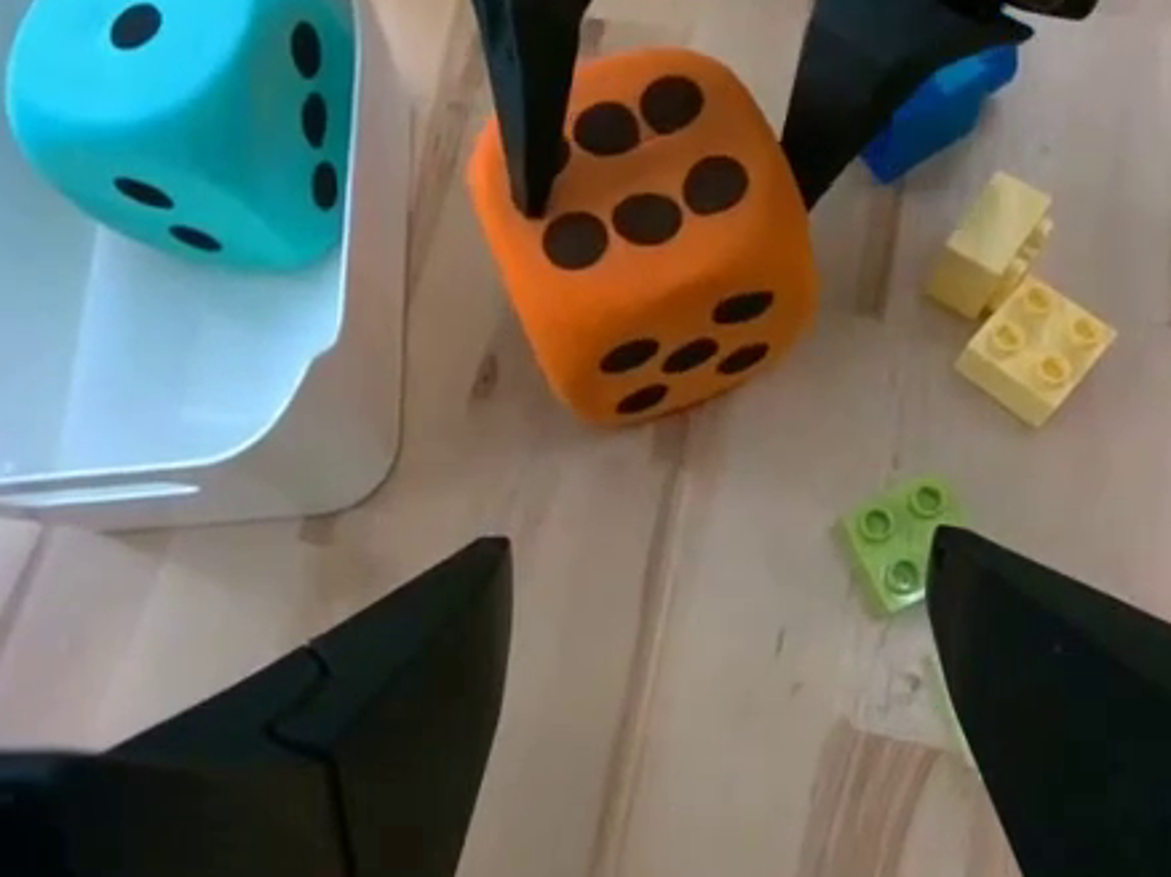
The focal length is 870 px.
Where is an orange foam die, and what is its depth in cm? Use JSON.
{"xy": [651, 233], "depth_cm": 21.6}
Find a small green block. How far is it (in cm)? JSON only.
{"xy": [904, 530], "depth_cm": 24.3}
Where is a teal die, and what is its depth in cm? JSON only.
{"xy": [183, 89], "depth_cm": 24.2}
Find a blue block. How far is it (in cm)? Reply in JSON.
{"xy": [942, 102], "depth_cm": 27.6}
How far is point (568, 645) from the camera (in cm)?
26.4
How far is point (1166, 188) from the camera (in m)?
0.289
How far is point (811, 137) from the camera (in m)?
0.246
